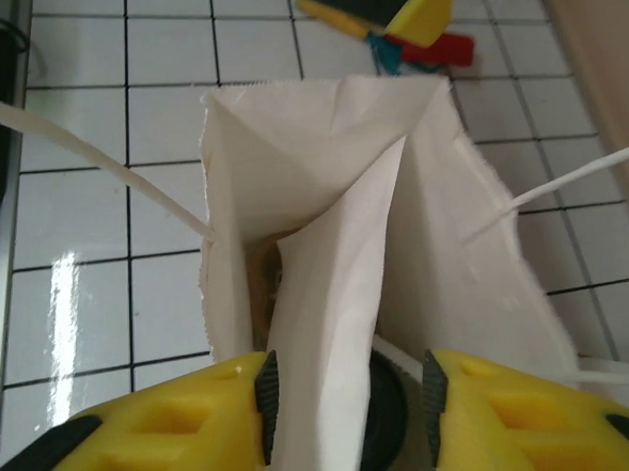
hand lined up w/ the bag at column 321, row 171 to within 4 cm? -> Yes.
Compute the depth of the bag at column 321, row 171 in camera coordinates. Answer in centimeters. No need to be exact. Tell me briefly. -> 26 cm, roughly.
